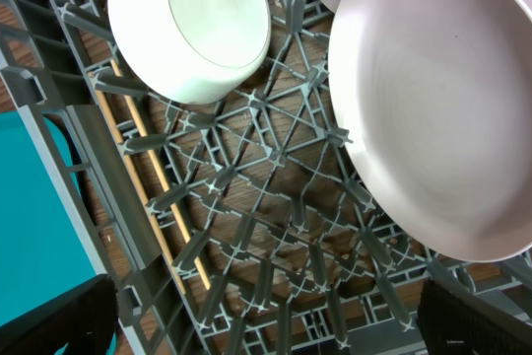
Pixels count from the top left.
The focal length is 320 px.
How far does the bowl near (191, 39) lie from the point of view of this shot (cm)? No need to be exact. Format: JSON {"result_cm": 20}
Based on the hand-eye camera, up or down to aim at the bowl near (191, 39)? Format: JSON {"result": "up"}
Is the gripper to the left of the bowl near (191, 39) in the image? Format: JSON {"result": false}
